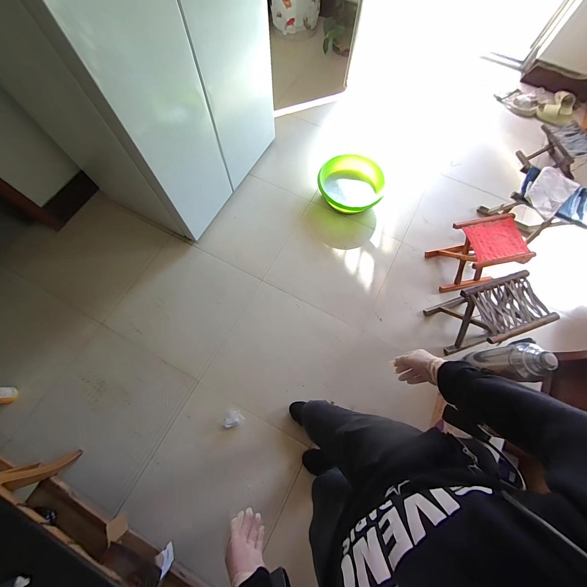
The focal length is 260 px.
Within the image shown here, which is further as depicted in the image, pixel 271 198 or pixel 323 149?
pixel 323 149

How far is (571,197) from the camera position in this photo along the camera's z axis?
51.85 inches

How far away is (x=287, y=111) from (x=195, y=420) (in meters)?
2.072

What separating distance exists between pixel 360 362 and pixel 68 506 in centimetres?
135.8

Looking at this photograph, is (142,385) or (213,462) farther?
(142,385)

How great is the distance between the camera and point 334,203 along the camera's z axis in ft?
5.120

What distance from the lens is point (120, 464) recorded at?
1191 mm

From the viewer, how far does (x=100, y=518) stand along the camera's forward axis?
1.086 meters

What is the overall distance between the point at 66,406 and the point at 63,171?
1217 millimetres

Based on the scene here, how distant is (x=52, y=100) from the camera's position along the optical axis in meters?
1.192

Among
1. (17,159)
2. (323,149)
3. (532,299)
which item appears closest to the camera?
(532,299)

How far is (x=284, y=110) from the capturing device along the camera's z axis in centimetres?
188.0

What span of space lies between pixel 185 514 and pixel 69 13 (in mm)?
2631

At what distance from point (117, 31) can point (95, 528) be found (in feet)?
8.589

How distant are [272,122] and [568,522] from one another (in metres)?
2.026

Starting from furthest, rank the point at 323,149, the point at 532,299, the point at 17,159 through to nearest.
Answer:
1. the point at 323,149
2. the point at 17,159
3. the point at 532,299

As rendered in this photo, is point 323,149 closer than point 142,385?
No

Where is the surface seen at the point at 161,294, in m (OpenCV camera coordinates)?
(-0.709, 0.007, 1.414)

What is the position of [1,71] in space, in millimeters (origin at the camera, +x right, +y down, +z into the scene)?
(-1170, -888, 1052)

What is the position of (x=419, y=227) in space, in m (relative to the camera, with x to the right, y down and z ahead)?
(0.787, -0.412, 1.644)

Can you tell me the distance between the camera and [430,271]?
1.544m

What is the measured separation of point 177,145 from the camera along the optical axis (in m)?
2.097

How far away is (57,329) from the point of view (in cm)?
139.0
